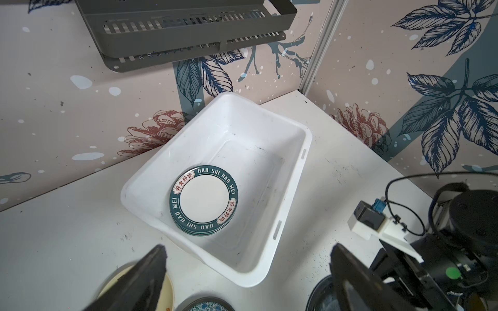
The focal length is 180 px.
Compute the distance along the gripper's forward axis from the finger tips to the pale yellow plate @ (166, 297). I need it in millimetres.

140 mm.

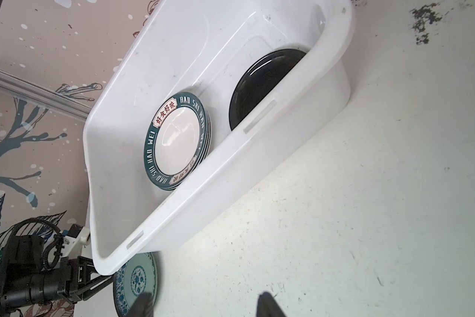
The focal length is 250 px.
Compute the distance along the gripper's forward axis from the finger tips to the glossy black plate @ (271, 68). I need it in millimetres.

347 mm.

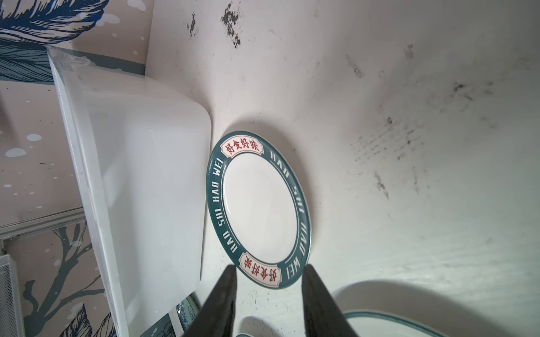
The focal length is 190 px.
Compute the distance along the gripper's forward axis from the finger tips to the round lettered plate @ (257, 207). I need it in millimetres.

135 mm.

